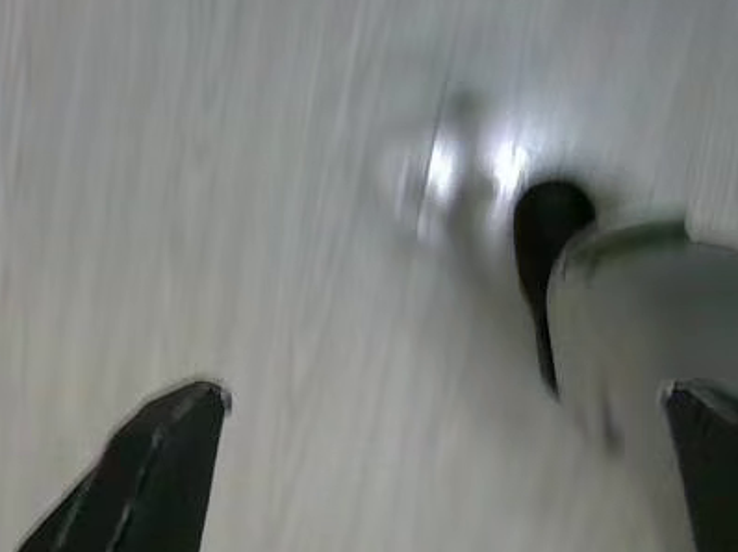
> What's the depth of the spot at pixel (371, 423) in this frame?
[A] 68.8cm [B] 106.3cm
A
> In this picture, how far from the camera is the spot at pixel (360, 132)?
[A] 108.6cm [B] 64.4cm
B
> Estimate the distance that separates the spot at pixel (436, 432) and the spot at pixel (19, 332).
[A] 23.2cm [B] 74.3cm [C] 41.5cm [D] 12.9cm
C
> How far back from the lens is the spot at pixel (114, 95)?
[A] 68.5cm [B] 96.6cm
A
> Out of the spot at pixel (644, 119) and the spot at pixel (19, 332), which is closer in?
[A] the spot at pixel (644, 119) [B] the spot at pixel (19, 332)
A
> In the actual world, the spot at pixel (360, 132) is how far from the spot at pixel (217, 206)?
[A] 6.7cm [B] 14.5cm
B
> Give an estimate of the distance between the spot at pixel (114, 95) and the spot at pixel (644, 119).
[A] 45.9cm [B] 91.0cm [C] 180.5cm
A
